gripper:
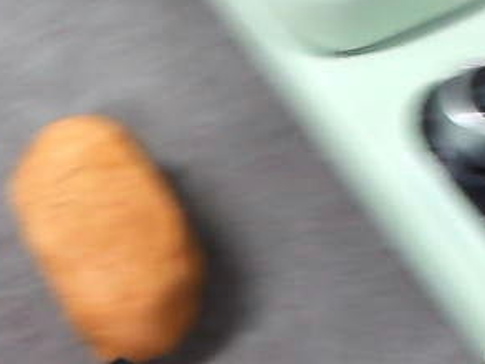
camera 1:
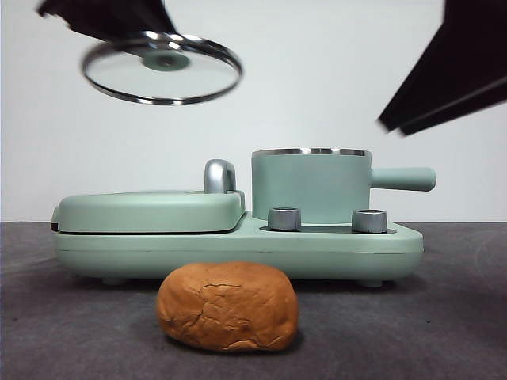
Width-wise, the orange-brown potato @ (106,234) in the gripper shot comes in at 52 mm.
